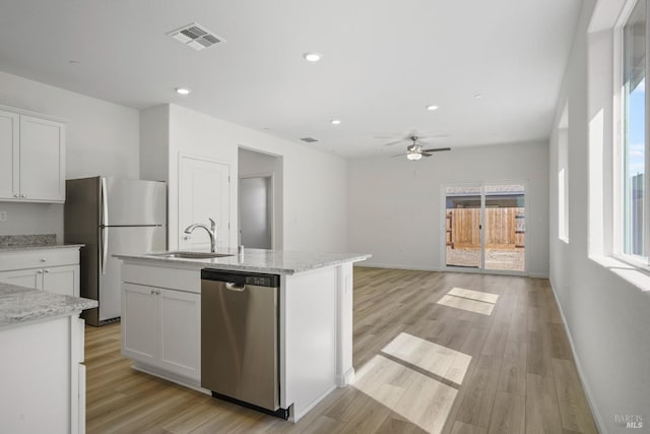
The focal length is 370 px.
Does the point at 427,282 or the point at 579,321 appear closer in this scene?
the point at 579,321

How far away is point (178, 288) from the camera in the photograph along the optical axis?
2473mm

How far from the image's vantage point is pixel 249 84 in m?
4.21

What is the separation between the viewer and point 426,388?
254 cm

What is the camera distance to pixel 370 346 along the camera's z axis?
3.41 m

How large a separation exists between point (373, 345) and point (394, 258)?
5546 mm

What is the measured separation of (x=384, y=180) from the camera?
8.92 meters

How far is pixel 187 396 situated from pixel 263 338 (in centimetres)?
81

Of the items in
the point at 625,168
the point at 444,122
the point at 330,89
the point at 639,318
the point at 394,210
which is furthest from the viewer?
the point at 394,210

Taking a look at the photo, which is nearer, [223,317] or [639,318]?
[639,318]

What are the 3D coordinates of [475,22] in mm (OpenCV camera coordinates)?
(1194, -1536, 2908)

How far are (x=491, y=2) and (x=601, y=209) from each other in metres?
1.63

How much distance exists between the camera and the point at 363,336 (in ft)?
12.1

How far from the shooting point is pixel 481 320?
4.23 m

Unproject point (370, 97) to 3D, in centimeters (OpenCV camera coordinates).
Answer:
(57, -152, 465)

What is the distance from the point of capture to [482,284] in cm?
664

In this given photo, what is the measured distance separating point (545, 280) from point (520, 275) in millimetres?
506

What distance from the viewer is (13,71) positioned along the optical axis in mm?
3793

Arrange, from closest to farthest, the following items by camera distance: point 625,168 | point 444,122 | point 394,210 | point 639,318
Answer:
point 639,318 < point 625,168 < point 444,122 < point 394,210

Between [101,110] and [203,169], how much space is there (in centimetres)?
143

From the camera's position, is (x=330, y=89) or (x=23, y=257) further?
(x=330, y=89)

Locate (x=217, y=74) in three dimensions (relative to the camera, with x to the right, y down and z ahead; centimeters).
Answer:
(-114, -151, 391)

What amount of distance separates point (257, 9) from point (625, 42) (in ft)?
7.85
